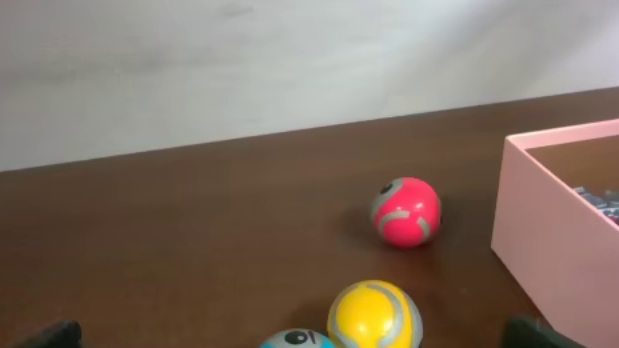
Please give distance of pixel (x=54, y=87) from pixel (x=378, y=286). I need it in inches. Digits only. 20.7
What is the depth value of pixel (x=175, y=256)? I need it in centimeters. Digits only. 40.2
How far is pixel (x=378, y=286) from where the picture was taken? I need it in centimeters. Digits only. 26.3
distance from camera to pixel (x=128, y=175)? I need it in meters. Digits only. 0.560
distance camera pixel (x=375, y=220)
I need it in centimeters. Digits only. 36.9
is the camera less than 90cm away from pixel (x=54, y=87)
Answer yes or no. Yes.
